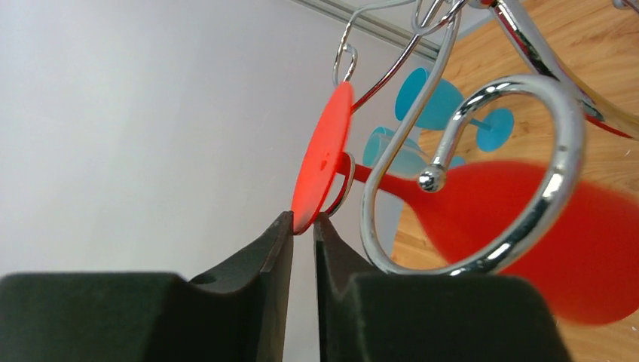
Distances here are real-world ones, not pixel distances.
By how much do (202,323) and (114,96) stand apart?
2.396 ft

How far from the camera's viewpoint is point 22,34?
59.6 centimetres

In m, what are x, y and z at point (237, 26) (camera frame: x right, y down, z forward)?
(-0.171, -0.333, 0.701)

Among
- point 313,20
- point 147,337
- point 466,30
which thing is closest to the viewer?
point 147,337

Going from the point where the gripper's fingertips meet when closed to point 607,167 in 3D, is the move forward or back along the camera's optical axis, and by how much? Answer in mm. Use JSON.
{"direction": "forward", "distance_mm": 202}

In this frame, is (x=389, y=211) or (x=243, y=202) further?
(x=389, y=211)

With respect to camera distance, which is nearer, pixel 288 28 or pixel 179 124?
pixel 179 124

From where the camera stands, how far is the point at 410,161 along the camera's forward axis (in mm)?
549

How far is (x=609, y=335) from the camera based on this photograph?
1.010 feet

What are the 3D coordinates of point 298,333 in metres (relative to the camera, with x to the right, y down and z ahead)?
(-0.040, 0.348, 0.728)

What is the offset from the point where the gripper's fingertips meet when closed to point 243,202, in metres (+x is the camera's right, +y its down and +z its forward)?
(-0.152, 0.031, 0.551)

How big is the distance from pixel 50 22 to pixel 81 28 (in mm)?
49

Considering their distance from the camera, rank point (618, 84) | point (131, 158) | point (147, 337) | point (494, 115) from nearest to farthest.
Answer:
1. point (147, 337)
2. point (618, 84)
3. point (494, 115)
4. point (131, 158)

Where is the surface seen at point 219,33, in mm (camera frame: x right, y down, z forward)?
(-208, -312, 692)

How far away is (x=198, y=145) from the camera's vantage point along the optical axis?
678mm

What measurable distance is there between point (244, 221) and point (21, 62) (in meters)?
0.508

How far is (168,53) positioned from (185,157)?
0.716 ft

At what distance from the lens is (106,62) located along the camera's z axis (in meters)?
0.633

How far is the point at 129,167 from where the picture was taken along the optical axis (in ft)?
2.108

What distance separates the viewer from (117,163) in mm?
637

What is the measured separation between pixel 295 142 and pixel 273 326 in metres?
0.661

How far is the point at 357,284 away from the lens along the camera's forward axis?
0.111 feet

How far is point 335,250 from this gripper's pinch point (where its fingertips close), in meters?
0.053

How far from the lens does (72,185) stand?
616 mm

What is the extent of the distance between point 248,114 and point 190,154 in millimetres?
149

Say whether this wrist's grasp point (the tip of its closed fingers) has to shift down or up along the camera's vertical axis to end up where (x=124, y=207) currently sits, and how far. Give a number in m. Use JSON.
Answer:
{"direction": "down", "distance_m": 0.037}

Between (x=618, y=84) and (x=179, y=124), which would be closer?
(x=618, y=84)
